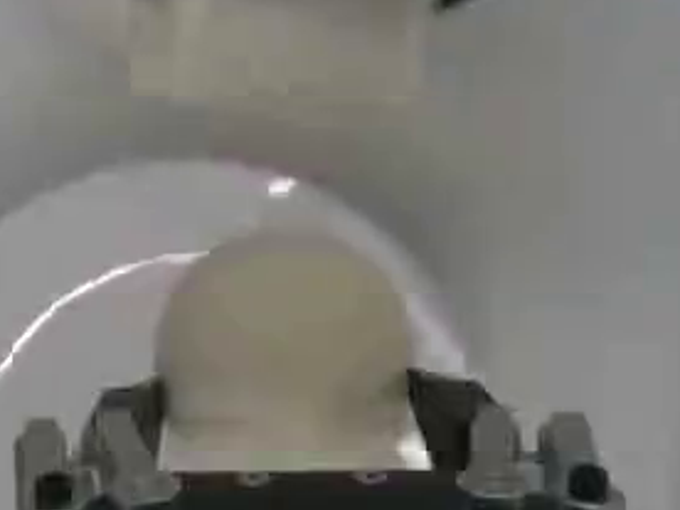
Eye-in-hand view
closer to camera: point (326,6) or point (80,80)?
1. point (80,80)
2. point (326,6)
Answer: 2.
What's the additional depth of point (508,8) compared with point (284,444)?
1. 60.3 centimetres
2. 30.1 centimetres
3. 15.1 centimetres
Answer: 2.
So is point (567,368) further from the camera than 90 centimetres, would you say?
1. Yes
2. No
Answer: 2.
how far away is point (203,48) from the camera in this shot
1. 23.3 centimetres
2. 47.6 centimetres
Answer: 1.
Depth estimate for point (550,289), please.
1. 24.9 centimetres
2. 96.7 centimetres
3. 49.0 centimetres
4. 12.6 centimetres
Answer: 3.
